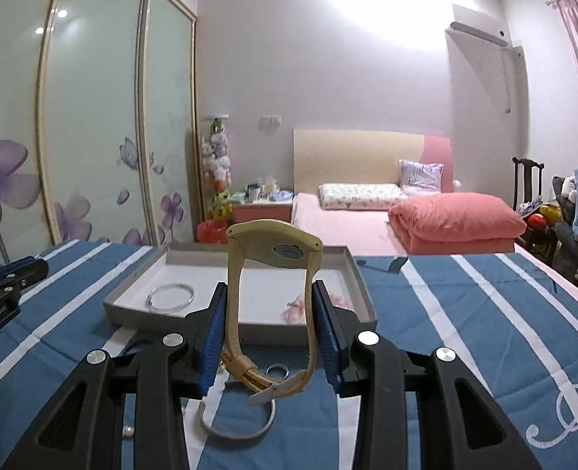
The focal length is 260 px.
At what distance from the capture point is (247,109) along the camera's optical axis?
2076 millimetres

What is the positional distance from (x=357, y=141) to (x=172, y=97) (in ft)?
4.984

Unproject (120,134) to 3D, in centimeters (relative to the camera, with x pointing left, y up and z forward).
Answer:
(93.4, 55.8, 118.1)

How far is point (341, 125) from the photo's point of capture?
2070mm

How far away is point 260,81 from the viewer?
6.513 feet

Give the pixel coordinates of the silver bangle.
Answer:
[171, 296]

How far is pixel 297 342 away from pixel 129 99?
1613mm

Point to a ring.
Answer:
(277,371)

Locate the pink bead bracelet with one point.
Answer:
(293,306)

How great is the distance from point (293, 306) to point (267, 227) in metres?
0.233

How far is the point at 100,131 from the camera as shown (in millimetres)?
1015

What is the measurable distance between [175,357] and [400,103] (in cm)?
244.5

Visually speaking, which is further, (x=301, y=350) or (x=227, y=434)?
(x=301, y=350)

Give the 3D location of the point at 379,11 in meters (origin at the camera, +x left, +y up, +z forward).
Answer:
(-0.882, 2.018, 1.667)

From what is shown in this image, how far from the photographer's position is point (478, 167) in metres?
2.054

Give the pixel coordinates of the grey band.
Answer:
[237,429]

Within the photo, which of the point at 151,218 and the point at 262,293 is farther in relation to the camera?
the point at 151,218

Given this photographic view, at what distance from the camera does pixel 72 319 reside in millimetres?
261

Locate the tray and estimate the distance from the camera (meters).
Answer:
(134, 287), 0.334 meters

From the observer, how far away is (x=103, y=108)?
0.998 metres

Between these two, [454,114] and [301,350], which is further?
[454,114]

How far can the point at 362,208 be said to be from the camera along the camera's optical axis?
1785 mm
